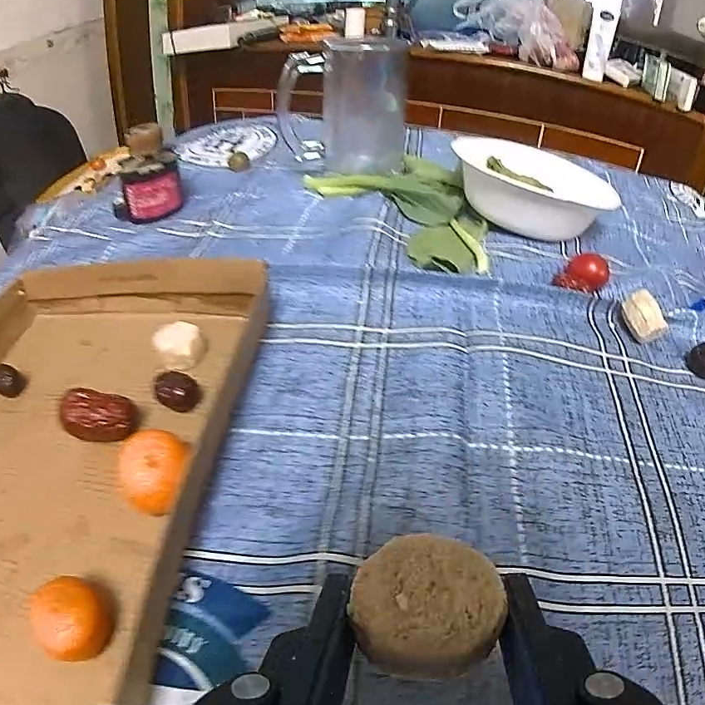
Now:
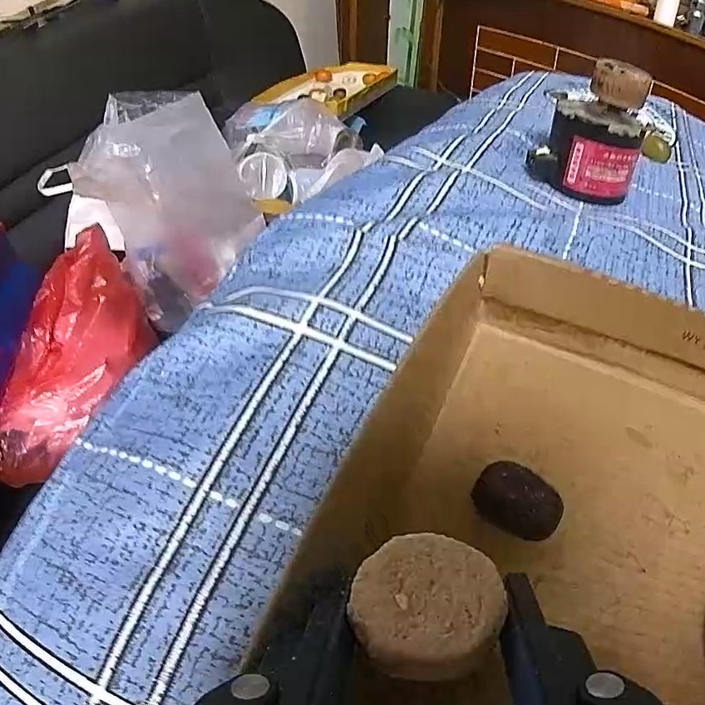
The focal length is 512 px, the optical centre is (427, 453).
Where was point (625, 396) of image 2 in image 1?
[89, 325]
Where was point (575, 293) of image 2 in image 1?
[56, 282]
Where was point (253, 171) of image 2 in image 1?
hidden
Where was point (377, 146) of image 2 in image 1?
hidden
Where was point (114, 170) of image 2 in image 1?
out of view
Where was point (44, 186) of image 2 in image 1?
out of view
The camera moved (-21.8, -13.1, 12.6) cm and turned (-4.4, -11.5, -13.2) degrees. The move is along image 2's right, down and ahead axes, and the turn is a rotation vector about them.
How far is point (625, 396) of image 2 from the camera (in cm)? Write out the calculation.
Match in image 1: (89, 325)
Lens distortion: too large to triangulate
Depth by eye ≈ 18.7 cm
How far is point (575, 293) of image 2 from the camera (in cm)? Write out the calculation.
Match in image 1: (56, 282)
Lens distortion: too large to triangulate
Depth by eye ≈ 17.6 cm
